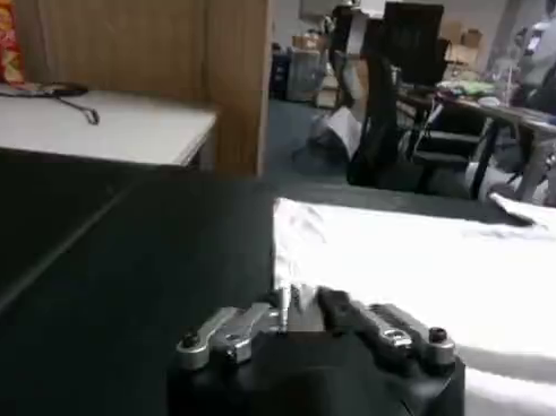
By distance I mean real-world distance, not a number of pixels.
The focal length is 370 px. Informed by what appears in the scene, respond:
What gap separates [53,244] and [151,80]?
1104 mm

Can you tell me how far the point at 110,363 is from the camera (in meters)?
0.250

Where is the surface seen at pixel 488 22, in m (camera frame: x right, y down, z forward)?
(3.684, -3.255, 6.402)

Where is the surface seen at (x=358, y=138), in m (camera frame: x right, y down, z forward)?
(0.745, -0.643, 3.436)

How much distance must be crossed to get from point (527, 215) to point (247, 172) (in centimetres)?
74.6

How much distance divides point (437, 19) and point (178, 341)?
94.15 inches

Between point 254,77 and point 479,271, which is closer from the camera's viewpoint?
point 479,271

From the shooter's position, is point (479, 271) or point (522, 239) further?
point (522, 239)

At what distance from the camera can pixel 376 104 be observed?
169.6cm

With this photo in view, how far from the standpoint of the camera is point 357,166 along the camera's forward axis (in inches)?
72.77

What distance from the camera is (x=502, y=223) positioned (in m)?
0.516

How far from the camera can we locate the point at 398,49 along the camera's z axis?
7.142 feet

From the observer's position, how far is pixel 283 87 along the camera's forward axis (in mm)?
6185

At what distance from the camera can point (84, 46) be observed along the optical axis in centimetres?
125.0

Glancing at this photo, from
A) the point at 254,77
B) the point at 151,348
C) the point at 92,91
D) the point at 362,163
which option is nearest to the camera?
the point at 151,348

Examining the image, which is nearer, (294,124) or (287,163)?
(287,163)

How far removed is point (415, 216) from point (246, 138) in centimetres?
67.7

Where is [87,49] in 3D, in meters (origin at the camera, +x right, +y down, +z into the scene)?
(-0.636, -0.533, 1.255)

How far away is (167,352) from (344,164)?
325.4cm

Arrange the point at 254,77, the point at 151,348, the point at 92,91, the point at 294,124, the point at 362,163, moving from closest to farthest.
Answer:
the point at 151,348, the point at 254,77, the point at 92,91, the point at 362,163, the point at 294,124

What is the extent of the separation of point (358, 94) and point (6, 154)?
3.415 m

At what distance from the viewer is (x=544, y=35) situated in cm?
246.4

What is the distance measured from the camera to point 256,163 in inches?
42.38
